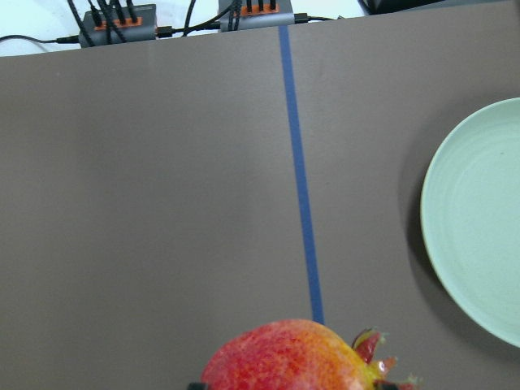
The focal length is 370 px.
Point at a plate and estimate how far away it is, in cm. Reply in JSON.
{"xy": [470, 197], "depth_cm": 36.2}
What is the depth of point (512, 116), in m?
0.366
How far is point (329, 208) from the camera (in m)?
0.363
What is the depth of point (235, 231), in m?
0.357
